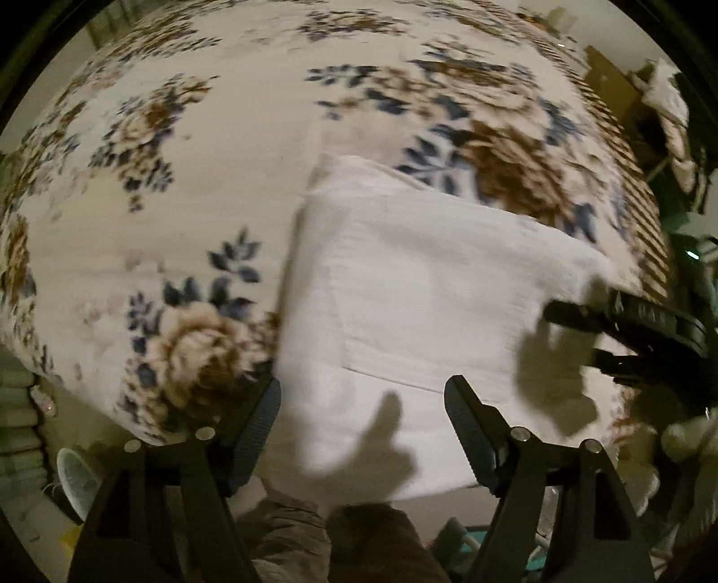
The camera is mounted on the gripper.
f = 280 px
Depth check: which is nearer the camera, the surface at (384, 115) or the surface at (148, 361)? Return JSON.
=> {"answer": "surface at (148, 361)"}
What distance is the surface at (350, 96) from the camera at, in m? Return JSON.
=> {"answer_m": 0.23}
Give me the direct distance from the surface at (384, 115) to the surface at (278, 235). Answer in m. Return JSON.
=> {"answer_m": 0.17}
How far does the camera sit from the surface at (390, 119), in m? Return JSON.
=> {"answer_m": 0.23}
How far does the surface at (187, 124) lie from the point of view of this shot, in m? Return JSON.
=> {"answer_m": 0.21}
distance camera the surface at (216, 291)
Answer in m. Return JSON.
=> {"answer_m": 0.20}
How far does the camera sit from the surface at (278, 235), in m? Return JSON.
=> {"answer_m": 0.21}
